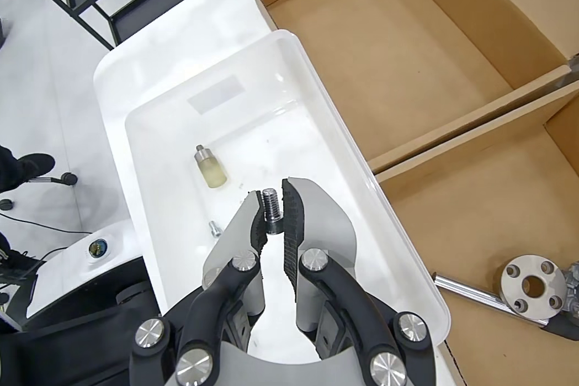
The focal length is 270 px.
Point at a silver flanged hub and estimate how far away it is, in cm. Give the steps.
Pixel: (534, 288)
Edge pixels: (500, 287), (566, 287)
Span in pixels = 566 − 500 = 66 px
Actual span ≈ 5.8 cm
Distance = focal length × actual span ÷ span in pixels = 270 × 5.8 ÷ 66 = 23.7 cm
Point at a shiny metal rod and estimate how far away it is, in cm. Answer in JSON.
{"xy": [475, 294], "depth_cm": 24.6}
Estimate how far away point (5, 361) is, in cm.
47.5
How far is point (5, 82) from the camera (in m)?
1.59
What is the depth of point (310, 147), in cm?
32.7
